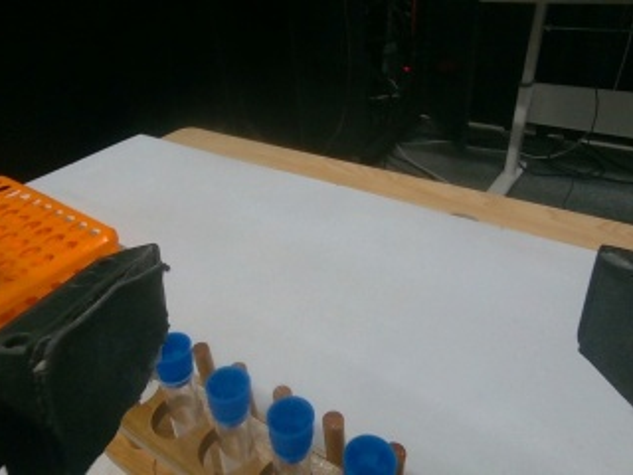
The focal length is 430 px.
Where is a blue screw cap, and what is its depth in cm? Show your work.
Location: (175, 365)
Edges: (175, 333), (175, 384)
Size in pixels = 384 - 333 = 51 px
Actual size: about 2.1 cm
Distance = focal length * actual size / size in pixels = 430 * 2.1 / 51 = 17.7 cm
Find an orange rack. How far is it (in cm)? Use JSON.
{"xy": [36, 240], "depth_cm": 39.0}
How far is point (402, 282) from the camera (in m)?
0.383
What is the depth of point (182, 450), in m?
0.179
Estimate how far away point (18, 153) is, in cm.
108.3
